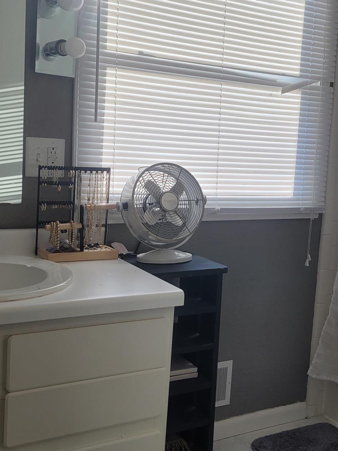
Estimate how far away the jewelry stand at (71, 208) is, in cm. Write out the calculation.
Edge pixels: (76, 166), (76, 261)
Actual size ≈ 30.2 cm
Apparent size = 261 - 166 = 95 px
Focal length ≈ 620 px
Distance = focal length × actual size / apparent size = 620 × 30.2 / 95 = 197.1 cm
